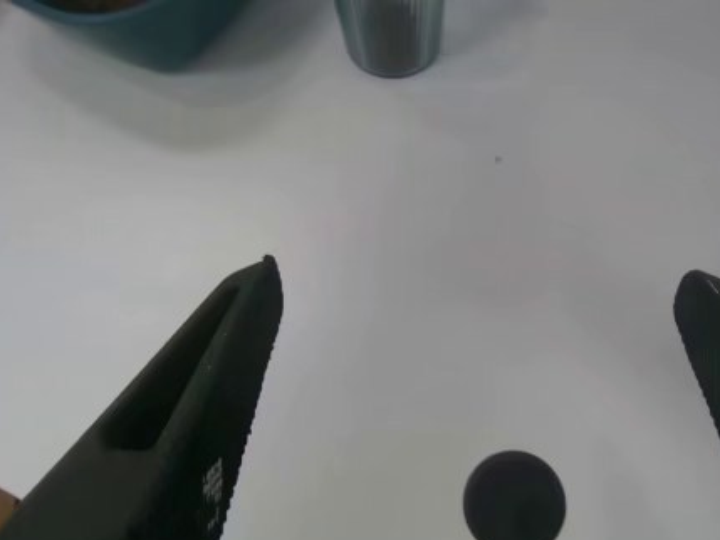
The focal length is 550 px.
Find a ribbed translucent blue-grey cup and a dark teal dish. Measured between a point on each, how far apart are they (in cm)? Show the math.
Ribbed translucent blue-grey cup: at (391, 27), depth ≈ 35.0 cm
Dark teal dish: at (160, 32), depth ≈ 34.2 cm
Gap across the image ≈ 14.6 cm
Depth gap = 35.0 - 34.2 = 0.8 cm
Total distance = √(gap across the image² + depth gap²) = √(14.6² + 0.8²) = 14.6 cm
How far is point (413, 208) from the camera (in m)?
0.365
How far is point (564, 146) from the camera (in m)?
0.383
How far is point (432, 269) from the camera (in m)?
0.352
